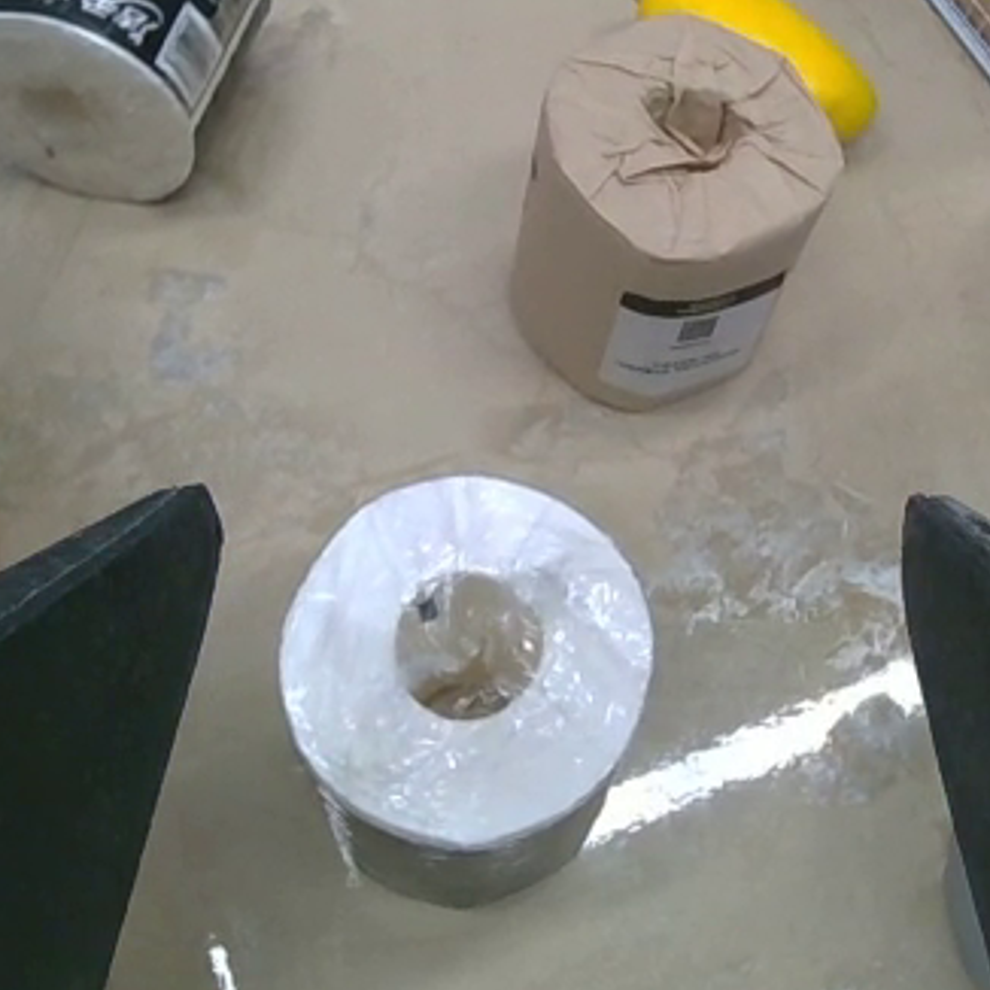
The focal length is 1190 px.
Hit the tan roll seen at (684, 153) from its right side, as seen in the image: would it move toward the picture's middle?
Yes.
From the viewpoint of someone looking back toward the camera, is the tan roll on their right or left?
Left.
